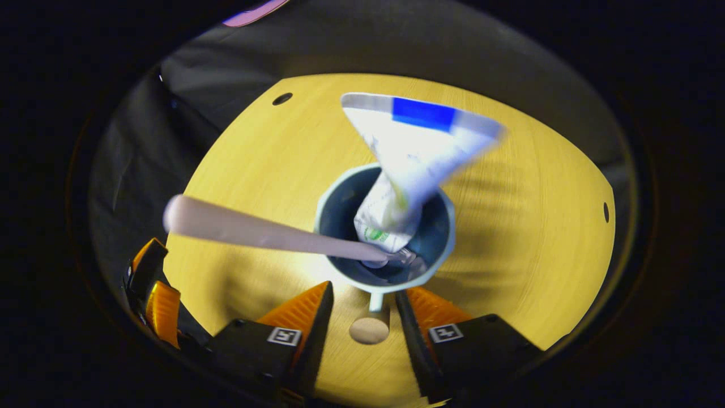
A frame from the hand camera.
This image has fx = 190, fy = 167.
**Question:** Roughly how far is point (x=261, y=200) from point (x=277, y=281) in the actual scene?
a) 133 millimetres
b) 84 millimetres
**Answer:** a) 133 millimetres

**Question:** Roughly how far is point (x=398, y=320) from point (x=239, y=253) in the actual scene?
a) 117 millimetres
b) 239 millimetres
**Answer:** b) 239 millimetres

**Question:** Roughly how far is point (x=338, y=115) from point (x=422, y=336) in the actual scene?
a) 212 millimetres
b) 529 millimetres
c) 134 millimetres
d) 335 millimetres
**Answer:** d) 335 millimetres

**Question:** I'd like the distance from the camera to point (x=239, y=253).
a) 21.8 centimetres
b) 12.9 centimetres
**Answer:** a) 21.8 centimetres

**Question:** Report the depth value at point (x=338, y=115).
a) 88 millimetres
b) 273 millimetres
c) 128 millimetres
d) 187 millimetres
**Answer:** b) 273 millimetres

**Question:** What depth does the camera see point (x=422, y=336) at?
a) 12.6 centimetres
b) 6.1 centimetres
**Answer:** b) 6.1 centimetres

